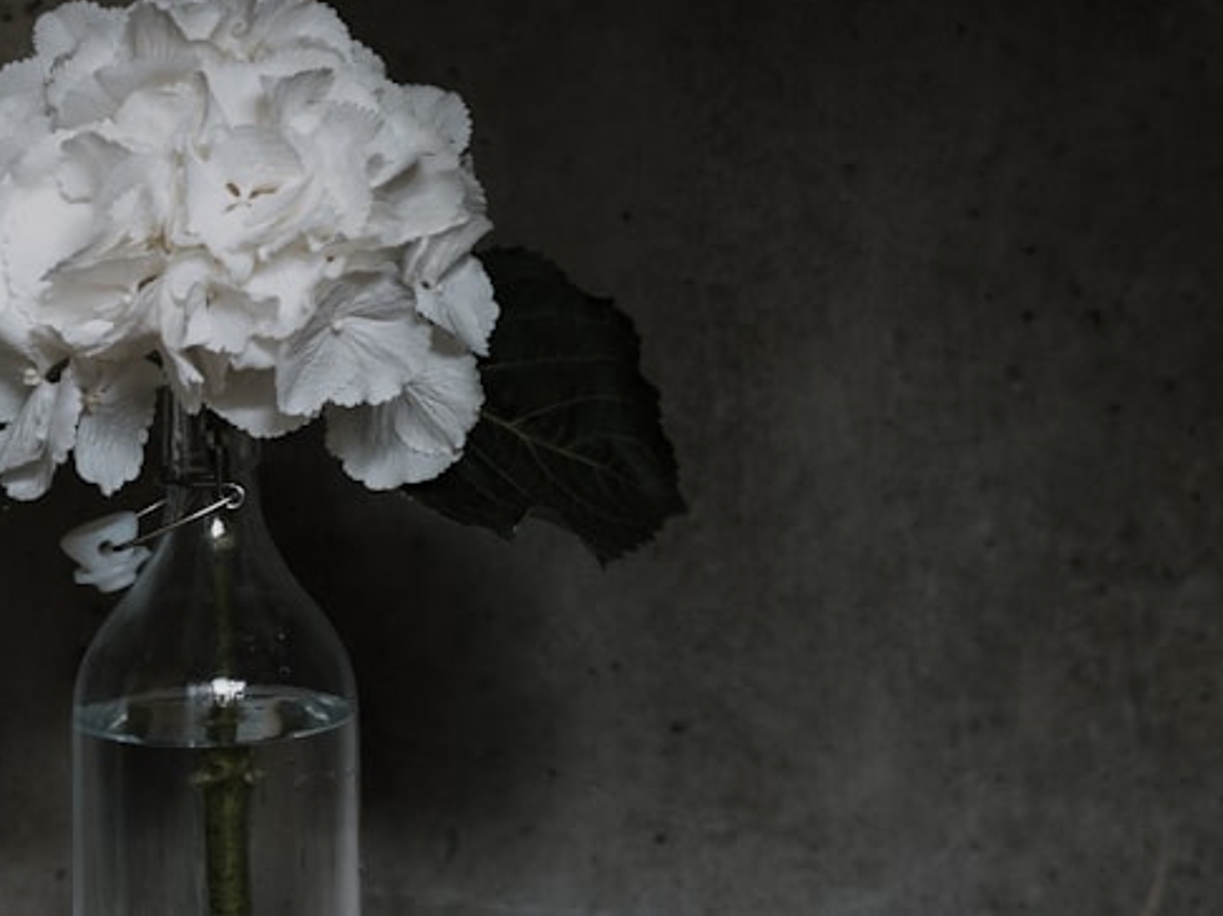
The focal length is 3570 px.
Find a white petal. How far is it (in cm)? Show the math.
Location: (353, 348)
Edge pixels: (280, 398), (411, 308)
Span in pixels = √((411 - 280)² + (398 - 308)²) = 159 px
Real span ≈ 4.1 cm
Depth = focal length × real span / span in pixels = 3570 × 4.1 / 159 = 92.1 cm
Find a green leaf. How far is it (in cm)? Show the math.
Location: (562, 418)
Edge pixels: (532, 252), (600, 559)
Span in pixels = √((600 - 532)² + (559 - 252)²) = 314 px
Real span ≈ 8.8 cm
Depth = focal length × real span / span in pixels = 3570 × 8.8 / 314 = 100.1 cm
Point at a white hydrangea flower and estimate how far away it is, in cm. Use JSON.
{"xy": [202, 242], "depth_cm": 90.4}
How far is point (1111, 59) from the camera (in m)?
1.15
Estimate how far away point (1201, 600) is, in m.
1.15
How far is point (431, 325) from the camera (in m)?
0.95
